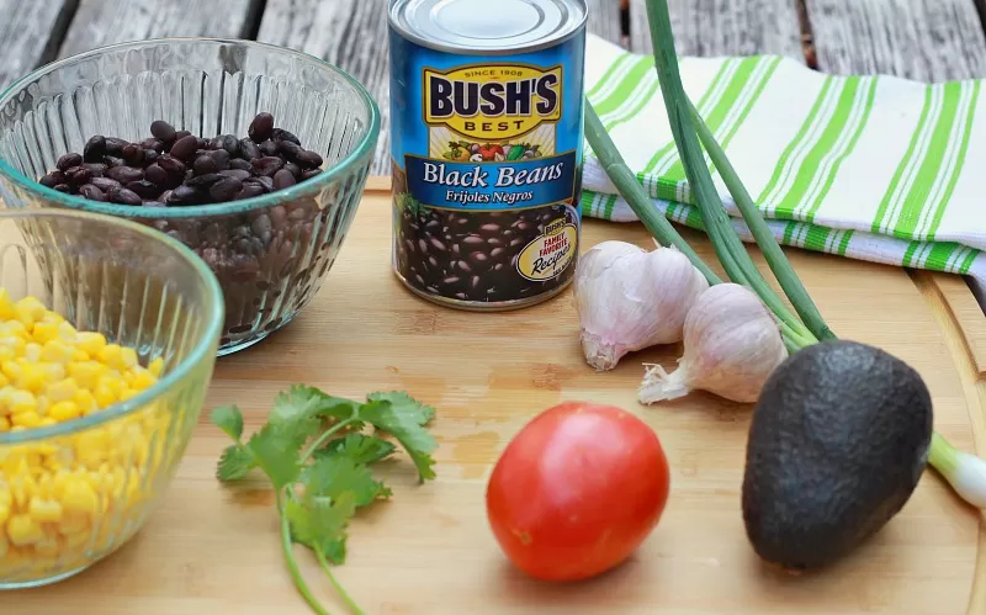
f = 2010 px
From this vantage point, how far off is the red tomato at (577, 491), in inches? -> 26
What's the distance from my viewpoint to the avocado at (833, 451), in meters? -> 0.67
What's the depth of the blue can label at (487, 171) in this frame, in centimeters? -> 78
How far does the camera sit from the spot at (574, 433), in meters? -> 0.67
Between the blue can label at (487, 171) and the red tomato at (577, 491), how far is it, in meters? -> 0.17
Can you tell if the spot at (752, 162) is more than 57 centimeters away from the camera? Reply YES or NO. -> YES.
